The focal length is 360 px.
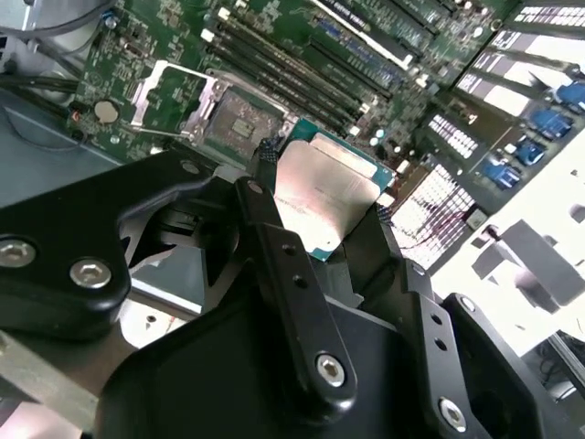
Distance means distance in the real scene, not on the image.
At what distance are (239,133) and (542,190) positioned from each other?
0.810ft

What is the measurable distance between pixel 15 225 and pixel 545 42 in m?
0.33

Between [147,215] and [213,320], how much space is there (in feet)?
0.11

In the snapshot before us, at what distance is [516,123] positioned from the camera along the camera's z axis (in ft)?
0.78

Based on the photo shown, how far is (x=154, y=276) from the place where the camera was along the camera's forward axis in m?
0.26

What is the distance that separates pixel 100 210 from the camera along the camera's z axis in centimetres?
7.6

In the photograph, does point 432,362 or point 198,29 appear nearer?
point 432,362

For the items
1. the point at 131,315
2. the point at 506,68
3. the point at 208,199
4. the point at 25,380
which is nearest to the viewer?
the point at 25,380

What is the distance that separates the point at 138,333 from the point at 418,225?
381 millimetres

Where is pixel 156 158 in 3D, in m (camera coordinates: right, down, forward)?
(-0.038, -0.017, 0.102)

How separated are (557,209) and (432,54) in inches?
9.82

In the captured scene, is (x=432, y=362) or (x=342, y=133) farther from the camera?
(x=342, y=133)

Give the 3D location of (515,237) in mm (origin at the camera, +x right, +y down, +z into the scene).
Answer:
(241, 21, 385)

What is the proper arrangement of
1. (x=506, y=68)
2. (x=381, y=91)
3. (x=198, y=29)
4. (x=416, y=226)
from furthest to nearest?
(x=416, y=226)
(x=381, y=91)
(x=198, y=29)
(x=506, y=68)

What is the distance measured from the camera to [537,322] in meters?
0.52

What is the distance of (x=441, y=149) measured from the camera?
30.2 centimetres

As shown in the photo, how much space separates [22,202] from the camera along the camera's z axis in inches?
2.71

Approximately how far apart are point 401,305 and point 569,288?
294mm

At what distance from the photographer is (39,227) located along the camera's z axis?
0.07 meters

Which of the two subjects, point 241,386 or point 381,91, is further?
point 381,91

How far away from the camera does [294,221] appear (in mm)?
150

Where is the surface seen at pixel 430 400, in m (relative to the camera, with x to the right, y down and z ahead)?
(0.026, 0.034, 0.067)

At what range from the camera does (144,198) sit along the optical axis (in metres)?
0.09
